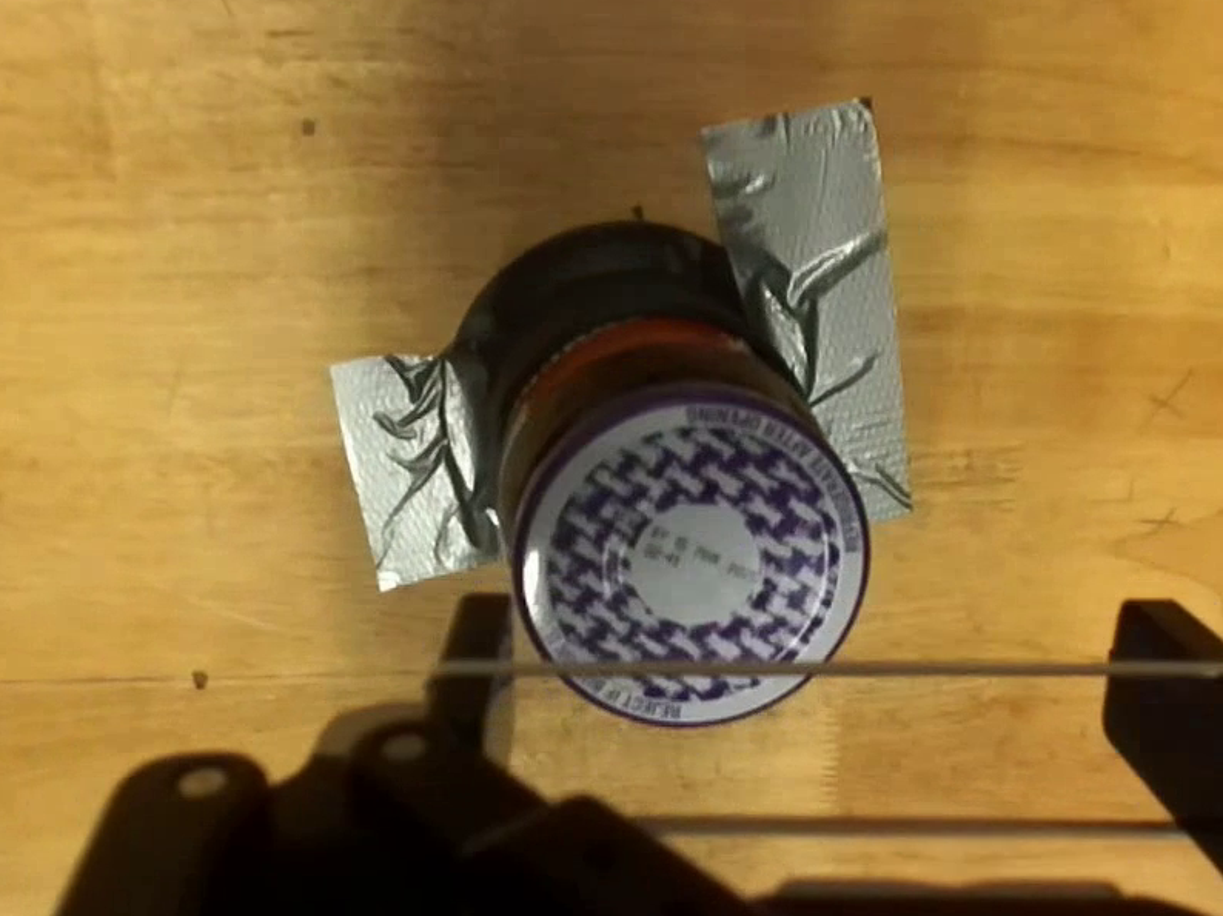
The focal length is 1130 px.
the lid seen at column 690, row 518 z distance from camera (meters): 0.202
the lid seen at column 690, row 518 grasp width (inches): 2.5
